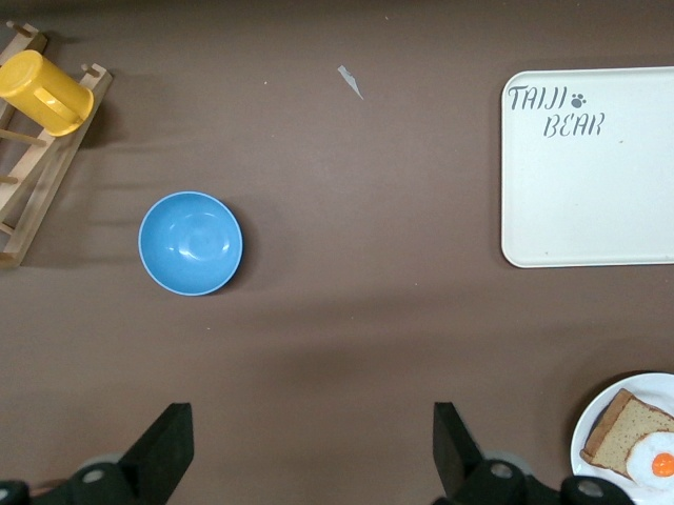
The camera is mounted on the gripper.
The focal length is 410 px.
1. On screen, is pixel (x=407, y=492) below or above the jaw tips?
Pixel (x=407, y=492) appears below the jaw tips in the image.
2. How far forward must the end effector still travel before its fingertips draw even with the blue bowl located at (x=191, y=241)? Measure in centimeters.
Around 40.1 cm forward.
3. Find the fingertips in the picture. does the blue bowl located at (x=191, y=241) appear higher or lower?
The blue bowl located at (x=191, y=241) is higher in the picture.
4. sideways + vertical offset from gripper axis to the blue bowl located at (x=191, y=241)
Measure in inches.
Move 7.7 in left and 1.9 in up.
